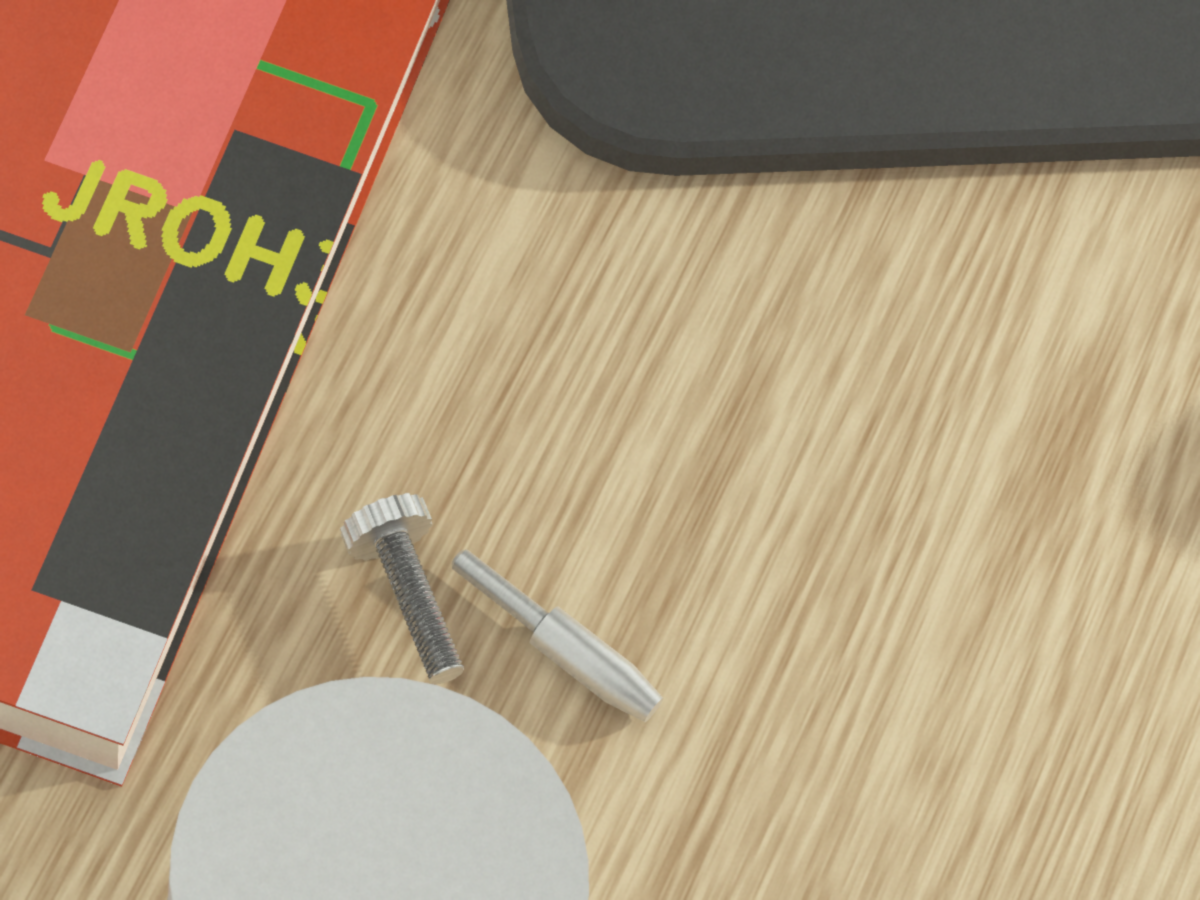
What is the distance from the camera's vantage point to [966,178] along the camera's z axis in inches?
25.89

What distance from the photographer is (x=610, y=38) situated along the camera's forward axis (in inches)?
25.55

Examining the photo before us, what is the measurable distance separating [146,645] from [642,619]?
0.083m

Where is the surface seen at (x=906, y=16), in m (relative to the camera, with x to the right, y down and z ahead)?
(0.053, -0.075, 0.659)

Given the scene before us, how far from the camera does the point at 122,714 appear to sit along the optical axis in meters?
0.575

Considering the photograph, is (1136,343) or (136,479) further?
(1136,343)

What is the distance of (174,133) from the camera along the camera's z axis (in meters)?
0.621

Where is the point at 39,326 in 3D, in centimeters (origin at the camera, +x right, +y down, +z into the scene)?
(-8.9, -2.0, 60.2)

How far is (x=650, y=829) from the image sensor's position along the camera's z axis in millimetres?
597

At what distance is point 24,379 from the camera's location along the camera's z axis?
0.598m

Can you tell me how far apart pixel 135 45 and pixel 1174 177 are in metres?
0.182

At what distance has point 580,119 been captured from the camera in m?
0.642

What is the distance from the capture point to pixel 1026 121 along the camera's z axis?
65.2 centimetres

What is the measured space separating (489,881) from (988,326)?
1.261ft

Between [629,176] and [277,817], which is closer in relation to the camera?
[277,817]

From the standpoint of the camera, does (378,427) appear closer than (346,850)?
No

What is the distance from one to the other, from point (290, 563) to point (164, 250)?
54 mm
